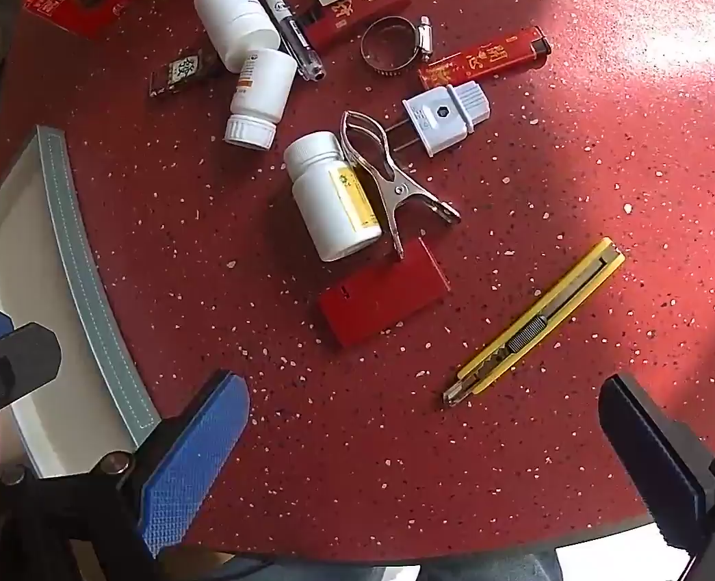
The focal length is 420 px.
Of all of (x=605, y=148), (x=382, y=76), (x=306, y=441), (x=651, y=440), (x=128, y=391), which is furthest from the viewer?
(x=128, y=391)

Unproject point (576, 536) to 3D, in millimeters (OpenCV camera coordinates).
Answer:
(116, 144, 186)

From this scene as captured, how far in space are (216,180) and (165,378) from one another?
0.427 feet

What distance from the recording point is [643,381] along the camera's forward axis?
0.566 ft

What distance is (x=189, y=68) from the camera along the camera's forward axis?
230mm

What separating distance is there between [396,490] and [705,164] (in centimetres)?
24.0

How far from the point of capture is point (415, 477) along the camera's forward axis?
20.9 cm

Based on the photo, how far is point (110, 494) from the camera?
65 mm

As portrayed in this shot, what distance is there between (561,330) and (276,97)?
7.28 inches

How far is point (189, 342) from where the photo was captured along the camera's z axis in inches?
9.62

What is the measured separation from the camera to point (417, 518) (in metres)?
0.211

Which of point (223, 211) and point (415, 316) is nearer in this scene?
point (415, 316)

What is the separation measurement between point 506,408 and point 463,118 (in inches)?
5.61

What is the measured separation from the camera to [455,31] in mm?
186

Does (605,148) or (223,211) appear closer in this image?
(605,148)

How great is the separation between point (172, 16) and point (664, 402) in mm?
396

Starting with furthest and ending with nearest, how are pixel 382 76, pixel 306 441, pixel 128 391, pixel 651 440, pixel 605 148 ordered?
pixel 128 391 > pixel 306 441 > pixel 382 76 > pixel 605 148 > pixel 651 440

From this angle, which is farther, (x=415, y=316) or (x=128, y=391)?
(x=128, y=391)

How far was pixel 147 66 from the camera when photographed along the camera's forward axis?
24.6 centimetres

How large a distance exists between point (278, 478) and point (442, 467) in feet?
0.322

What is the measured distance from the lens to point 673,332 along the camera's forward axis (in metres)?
0.166

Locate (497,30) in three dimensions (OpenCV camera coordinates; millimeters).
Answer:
(69, -135, 180)

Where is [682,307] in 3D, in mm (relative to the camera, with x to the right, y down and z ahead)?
(159, 12, 164)
